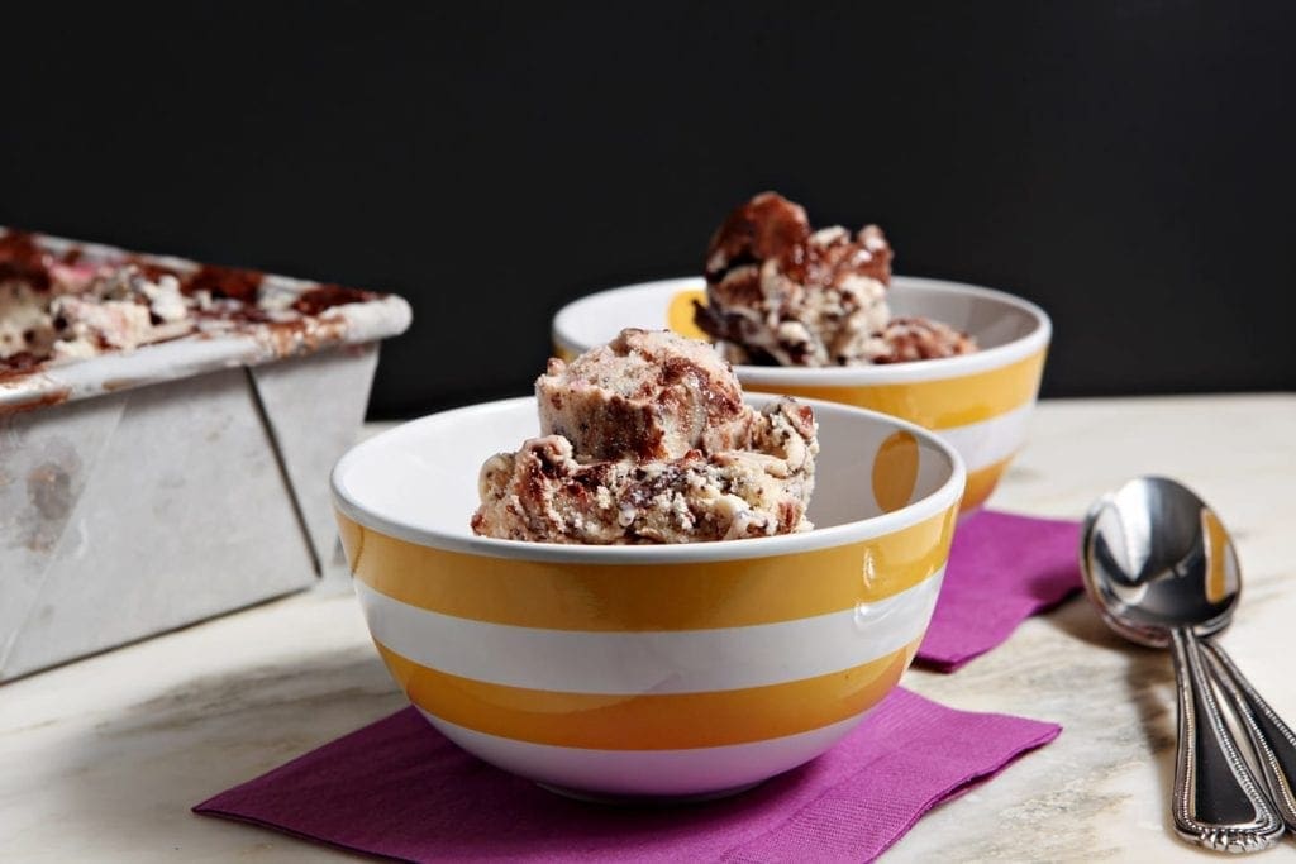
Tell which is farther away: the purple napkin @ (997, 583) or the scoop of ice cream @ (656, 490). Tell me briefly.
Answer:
The purple napkin sits farther back.
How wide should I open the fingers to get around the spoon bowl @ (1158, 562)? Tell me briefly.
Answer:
Something like 4.0 centimetres.
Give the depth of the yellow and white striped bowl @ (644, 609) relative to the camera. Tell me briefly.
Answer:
Depth: 45.1 centimetres.
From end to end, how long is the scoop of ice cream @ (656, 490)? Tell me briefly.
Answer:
I'd put the scoop of ice cream @ (656, 490) at 6.3 centimetres.
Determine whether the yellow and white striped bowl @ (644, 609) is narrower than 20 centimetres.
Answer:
yes
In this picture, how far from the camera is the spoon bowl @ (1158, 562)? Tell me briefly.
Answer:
I'd estimate 60.2 centimetres.
